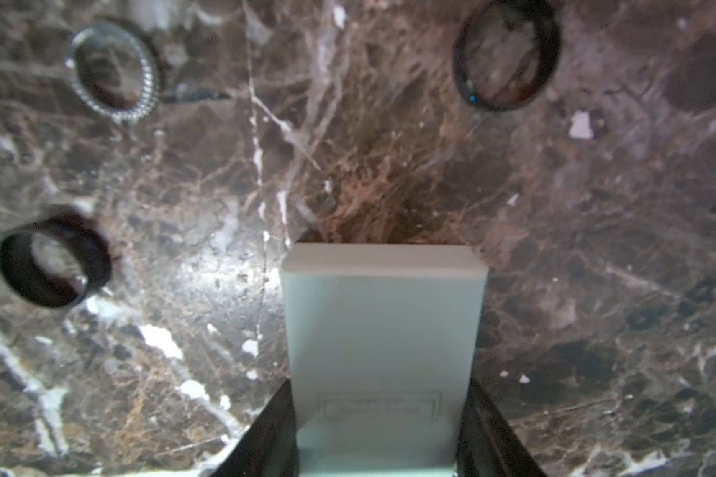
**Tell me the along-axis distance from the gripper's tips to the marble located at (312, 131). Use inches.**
0.6in ahead.

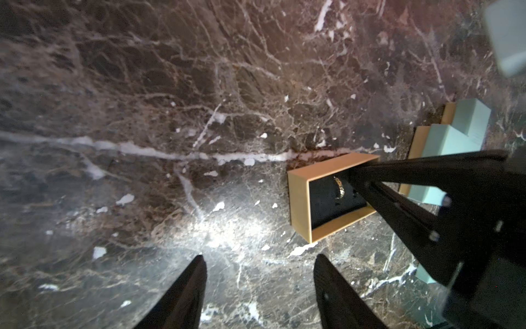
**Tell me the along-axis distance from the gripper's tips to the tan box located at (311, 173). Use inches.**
2.2in ahead.

